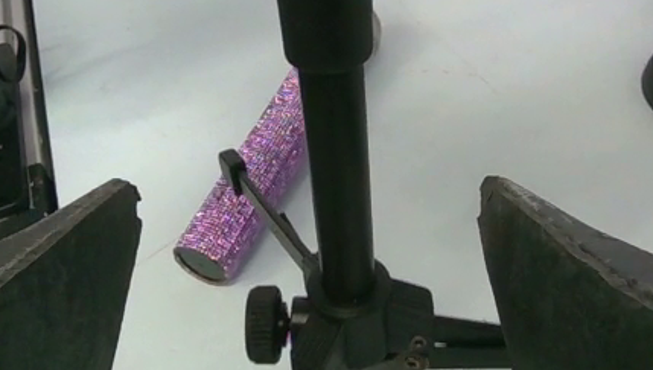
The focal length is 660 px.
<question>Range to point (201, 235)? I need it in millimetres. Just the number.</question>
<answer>366</answer>
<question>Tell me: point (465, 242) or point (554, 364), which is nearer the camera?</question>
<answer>point (554, 364)</answer>
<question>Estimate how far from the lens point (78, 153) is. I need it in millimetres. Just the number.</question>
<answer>468</answer>
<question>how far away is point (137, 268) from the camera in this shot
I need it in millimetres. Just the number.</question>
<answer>399</answer>
